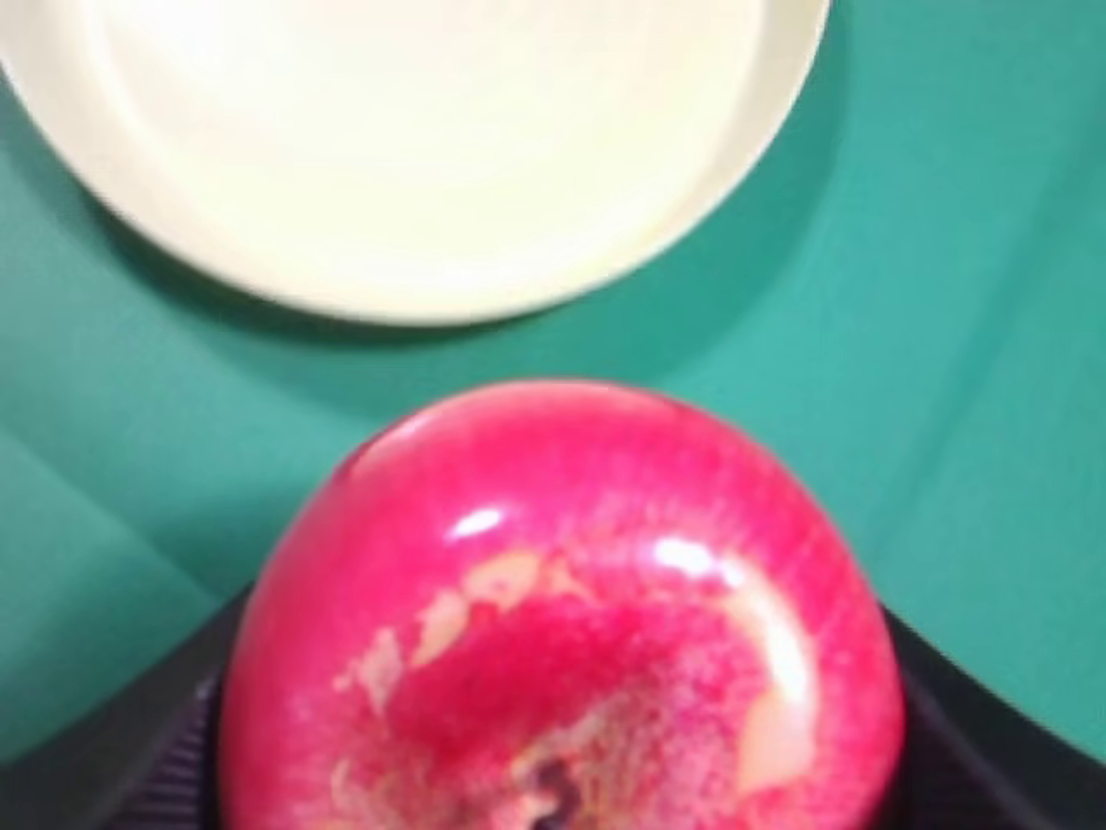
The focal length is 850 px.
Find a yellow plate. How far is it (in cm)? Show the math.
Position in the image: (311, 225)
Endpoints: (66, 163), (754, 163)
Apparent size = 754 − 66 = 688 px
Real size ≈ 15.9 cm
Depth = focal length × real size / apparent size = 850 × 15.9 / 688 = 19.6 cm
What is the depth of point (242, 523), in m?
0.196
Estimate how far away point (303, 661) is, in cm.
7.6
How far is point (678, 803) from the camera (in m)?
0.075
